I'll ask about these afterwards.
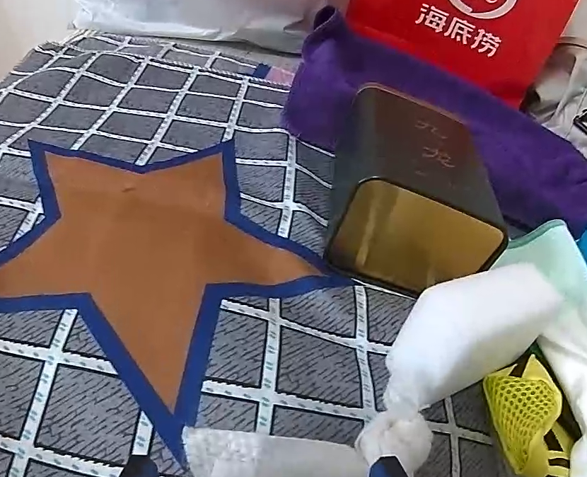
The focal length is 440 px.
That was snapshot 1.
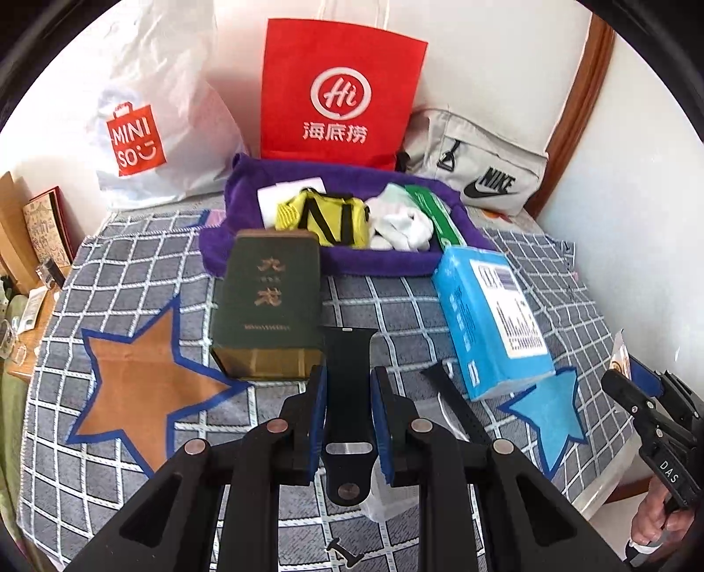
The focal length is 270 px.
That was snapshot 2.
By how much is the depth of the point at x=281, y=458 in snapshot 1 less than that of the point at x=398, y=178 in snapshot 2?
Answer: 0.283 m
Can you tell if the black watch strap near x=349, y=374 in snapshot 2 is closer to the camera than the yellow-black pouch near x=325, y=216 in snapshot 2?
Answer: yes
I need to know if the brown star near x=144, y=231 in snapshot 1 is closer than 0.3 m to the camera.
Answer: yes
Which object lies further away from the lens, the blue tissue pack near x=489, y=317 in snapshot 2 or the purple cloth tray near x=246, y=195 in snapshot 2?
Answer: the purple cloth tray
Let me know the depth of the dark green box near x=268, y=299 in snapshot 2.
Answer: 0.186 m
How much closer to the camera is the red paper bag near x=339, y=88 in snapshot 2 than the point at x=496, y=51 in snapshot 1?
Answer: 0.138 m
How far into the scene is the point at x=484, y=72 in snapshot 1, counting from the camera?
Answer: 0.448 m
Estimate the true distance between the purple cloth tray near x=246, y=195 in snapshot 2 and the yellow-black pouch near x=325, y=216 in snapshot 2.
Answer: 0.115 m
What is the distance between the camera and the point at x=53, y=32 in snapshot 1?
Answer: 0.528 m
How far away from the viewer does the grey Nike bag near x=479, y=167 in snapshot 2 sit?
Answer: 0.401 m
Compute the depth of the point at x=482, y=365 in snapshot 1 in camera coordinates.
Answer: 0.159 m
